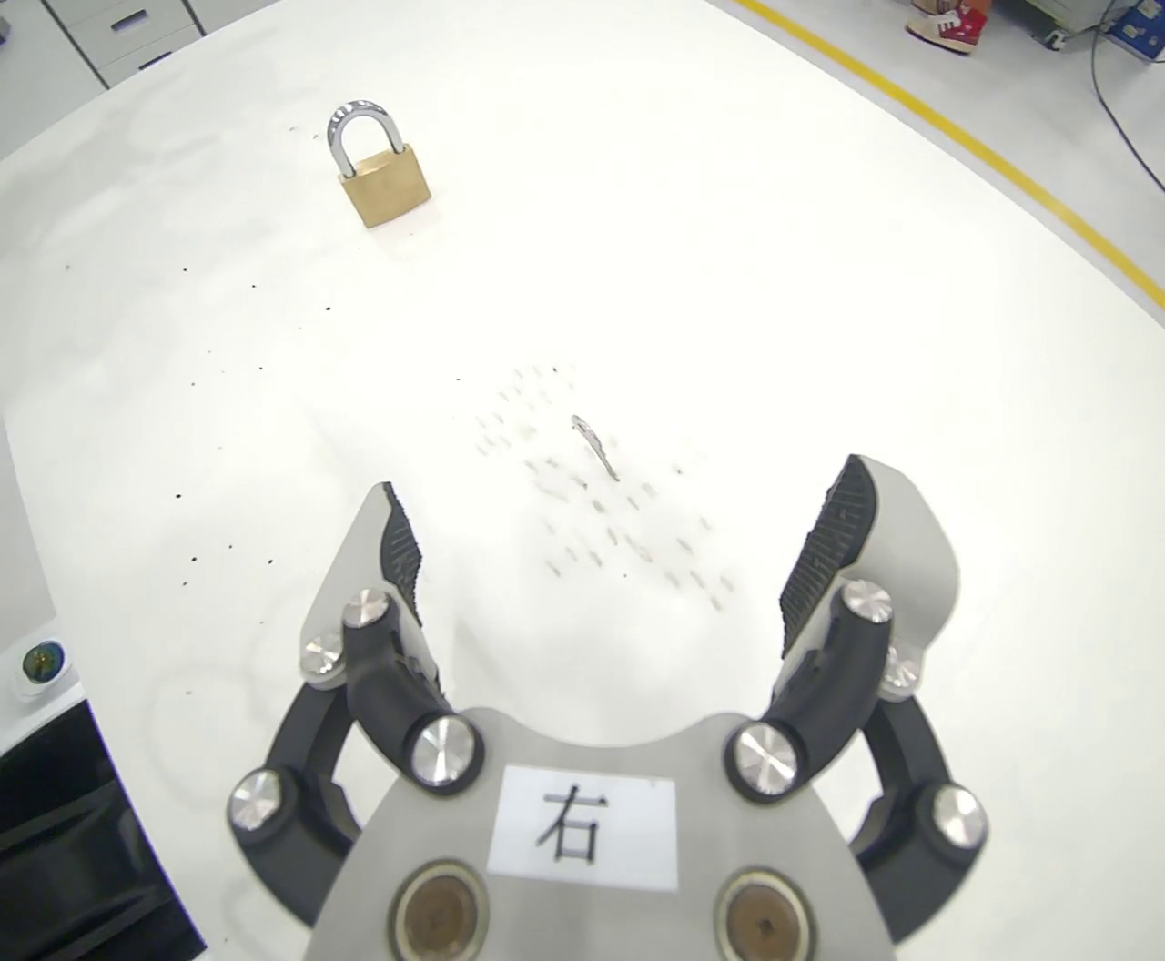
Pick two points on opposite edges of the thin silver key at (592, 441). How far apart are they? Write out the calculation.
Actual size ≈ 3.7 cm
Edges: (573, 415), (617, 475)
Size in the image = √((617 − 573)² + (475 − 415)²) = 74 px
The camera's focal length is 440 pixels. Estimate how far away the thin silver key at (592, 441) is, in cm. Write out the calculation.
Depth = focal length × actual size / size in the image = 440 × 3.7 / 74 = 22.0 cm
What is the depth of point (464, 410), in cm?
21.3
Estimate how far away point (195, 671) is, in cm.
17.6
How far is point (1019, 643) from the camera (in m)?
0.18
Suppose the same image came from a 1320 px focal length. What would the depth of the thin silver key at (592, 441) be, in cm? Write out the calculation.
Depth = focal length × actual size / size in the image = 1320 × 3.7 / 74 = 66.0 cm
